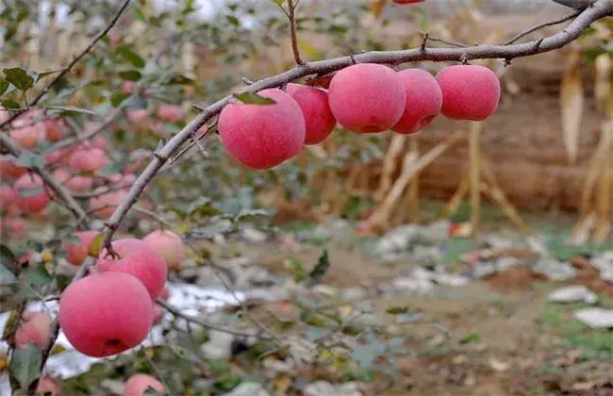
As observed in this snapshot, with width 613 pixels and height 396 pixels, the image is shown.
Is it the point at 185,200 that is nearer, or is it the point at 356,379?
the point at 356,379

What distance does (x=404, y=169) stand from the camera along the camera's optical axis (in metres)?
4.18

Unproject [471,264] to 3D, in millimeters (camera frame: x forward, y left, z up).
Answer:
(2908, -589, -238)

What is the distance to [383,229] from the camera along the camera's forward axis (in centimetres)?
384

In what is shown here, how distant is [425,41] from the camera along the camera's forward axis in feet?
2.07

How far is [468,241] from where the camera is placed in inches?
136

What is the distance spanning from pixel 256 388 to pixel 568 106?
8.98ft

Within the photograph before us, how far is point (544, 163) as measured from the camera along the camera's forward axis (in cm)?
436

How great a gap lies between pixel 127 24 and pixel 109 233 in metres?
2.21

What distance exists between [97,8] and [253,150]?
1.47m

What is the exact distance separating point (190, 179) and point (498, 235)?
2.08 metres

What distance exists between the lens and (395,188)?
12.5 feet

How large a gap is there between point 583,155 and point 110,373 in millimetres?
3398

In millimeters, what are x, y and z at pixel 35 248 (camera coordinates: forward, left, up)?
(1035, 345, -64)

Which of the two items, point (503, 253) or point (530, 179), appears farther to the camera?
point (530, 179)

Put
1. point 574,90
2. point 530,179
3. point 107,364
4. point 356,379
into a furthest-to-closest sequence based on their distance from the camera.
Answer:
point 530,179
point 574,90
point 356,379
point 107,364

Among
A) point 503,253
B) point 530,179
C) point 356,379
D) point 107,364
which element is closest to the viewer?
point 107,364

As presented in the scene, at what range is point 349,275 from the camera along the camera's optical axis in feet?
9.01

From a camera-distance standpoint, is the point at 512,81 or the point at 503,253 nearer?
the point at 503,253

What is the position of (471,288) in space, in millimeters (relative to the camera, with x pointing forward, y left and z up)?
(2533, -513, -284)

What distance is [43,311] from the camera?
91cm

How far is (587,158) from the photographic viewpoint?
428 cm

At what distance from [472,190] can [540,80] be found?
1100 millimetres
